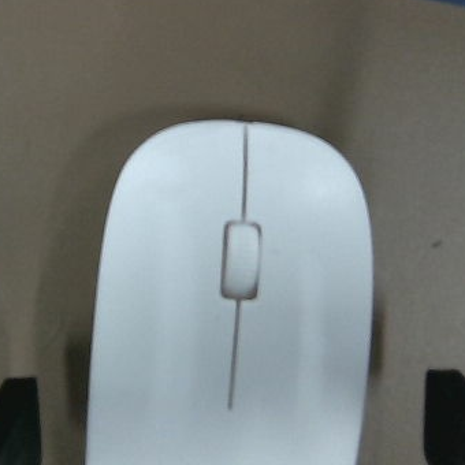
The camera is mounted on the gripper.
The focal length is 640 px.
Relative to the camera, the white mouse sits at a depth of 13.4 cm.
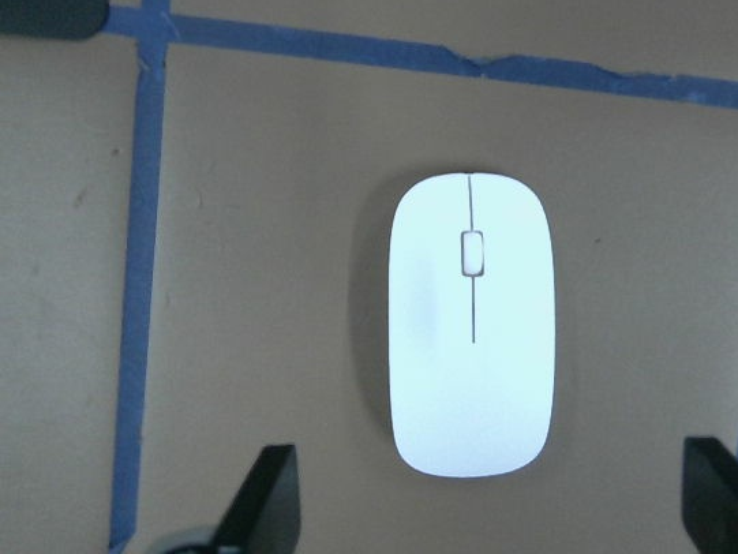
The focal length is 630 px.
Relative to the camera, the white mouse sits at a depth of 22.1 cm.
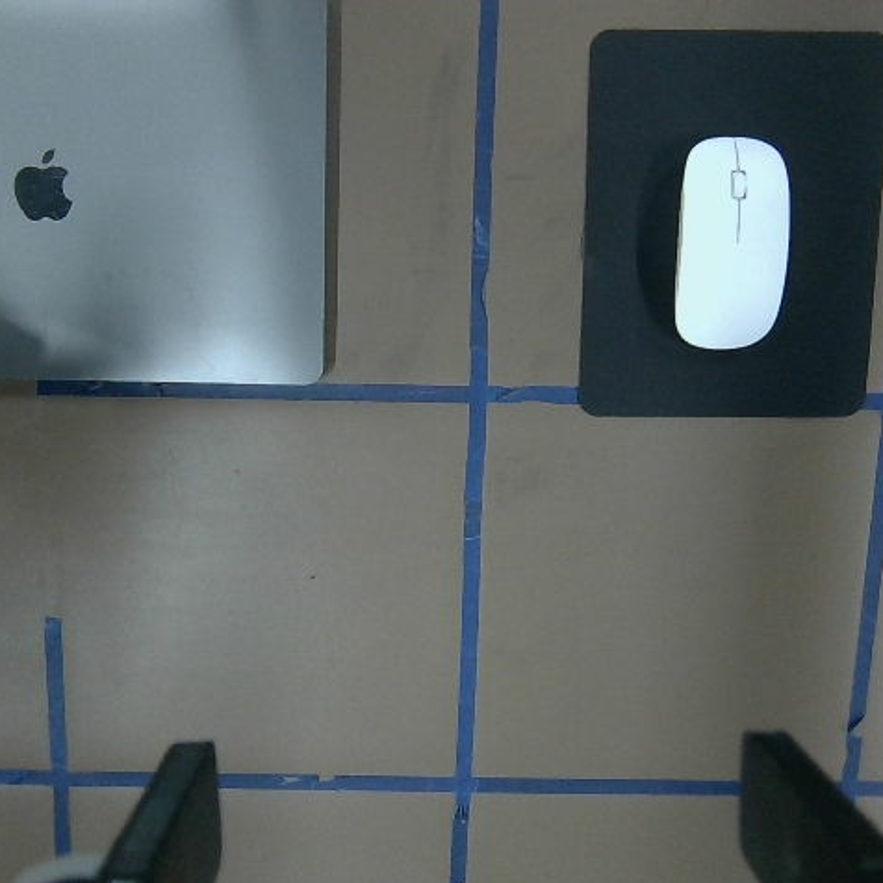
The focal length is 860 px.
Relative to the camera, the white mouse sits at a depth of 45.6 cm.
